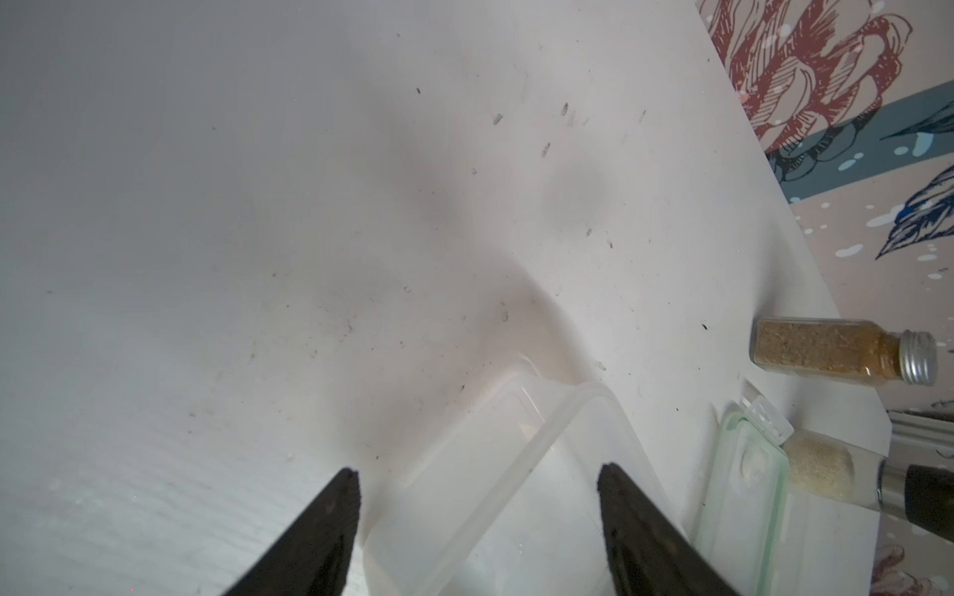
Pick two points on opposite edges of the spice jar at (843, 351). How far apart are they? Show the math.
True size ≈ 5.2 cm
Edge pixels: (840, 380), (848, 320)
Size in the image = √((848 − 840)² + (380 − 320)²) = 61 px
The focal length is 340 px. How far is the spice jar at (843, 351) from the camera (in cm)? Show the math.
Depth = focal length × true size / size in the image = 340 × 5.2 / 61 = 29.0 cm
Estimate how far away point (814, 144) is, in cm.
40.8
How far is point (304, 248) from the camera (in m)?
0.155
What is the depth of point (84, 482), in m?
0.119
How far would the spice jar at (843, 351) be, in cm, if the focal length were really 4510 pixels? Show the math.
Depth = focal length × true size / size in the image = 4510 × 5.2 / 61 = 384.5 cm
